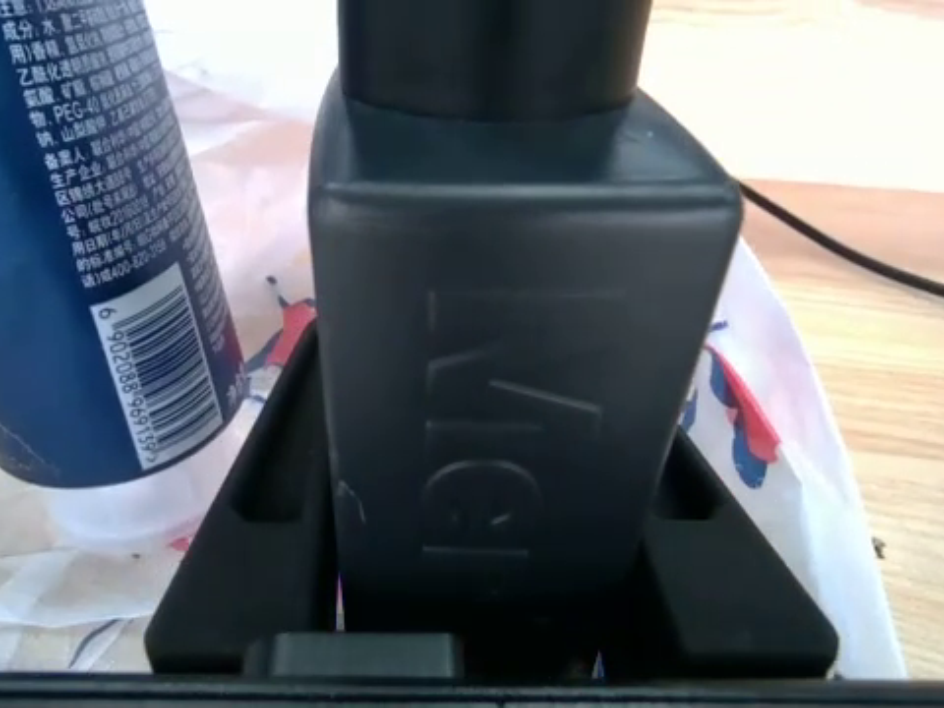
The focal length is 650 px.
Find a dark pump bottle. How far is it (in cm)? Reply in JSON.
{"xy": [524, 207], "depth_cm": 5.2}
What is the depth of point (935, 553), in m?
0.149
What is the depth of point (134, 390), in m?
0.125
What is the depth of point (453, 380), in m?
0.061
